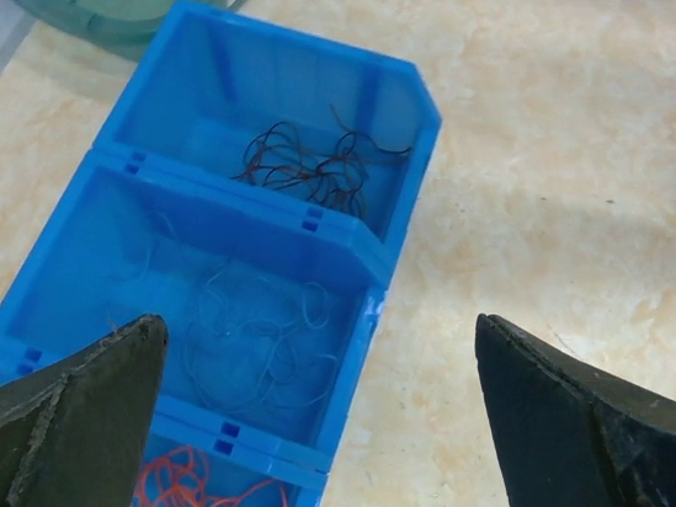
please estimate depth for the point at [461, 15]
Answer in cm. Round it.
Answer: 58 centimeters
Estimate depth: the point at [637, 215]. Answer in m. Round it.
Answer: 0.50 meters
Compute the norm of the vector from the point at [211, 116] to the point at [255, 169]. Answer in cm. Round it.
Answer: 7 centimeters
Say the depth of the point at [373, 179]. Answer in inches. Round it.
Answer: 20 inches
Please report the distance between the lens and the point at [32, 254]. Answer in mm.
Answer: 348 millimeters
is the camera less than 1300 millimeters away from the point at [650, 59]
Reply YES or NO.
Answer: YES
